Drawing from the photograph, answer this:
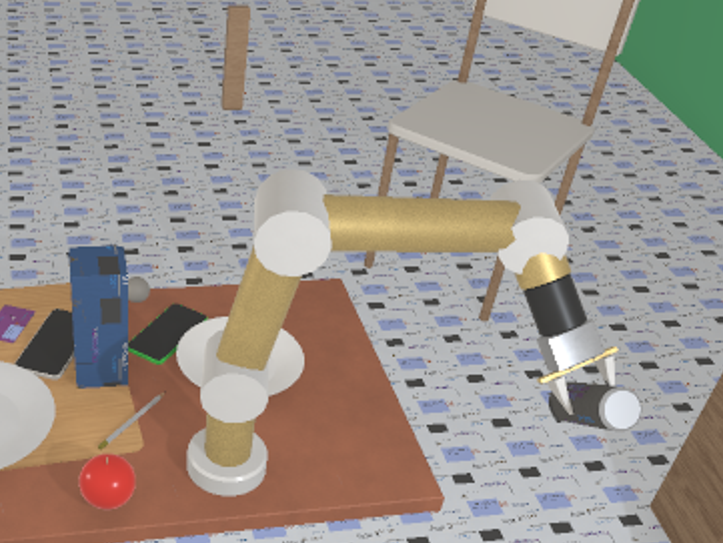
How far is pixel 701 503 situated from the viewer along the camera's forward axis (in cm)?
200.1

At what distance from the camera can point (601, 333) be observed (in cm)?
271.2

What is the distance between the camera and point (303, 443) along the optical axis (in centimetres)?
128.2

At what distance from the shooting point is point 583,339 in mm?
1182

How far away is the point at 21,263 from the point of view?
2568mm

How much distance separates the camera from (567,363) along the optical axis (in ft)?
3.855

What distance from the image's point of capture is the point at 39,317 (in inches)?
55.70

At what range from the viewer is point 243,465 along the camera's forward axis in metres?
1.181

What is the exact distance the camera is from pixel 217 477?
3.801 feet
